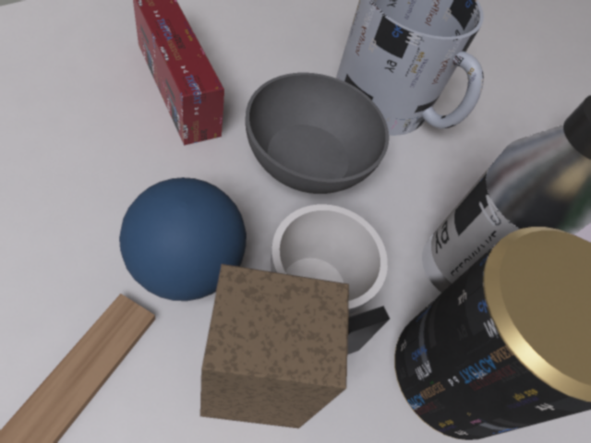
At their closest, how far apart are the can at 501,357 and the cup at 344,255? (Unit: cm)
2.7

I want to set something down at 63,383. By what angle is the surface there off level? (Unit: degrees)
0

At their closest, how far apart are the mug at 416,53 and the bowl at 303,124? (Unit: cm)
1.2

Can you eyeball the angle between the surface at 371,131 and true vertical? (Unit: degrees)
20

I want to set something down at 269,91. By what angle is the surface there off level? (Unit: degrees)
80

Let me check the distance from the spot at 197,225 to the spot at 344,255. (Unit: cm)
10.0

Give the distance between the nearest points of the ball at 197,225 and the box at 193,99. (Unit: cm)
6.1

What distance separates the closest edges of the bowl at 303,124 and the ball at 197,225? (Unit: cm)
3.7

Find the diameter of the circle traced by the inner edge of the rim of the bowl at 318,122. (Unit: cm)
9.2

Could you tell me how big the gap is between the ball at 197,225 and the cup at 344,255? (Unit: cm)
1.4

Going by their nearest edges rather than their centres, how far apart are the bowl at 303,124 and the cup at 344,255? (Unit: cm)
2.1

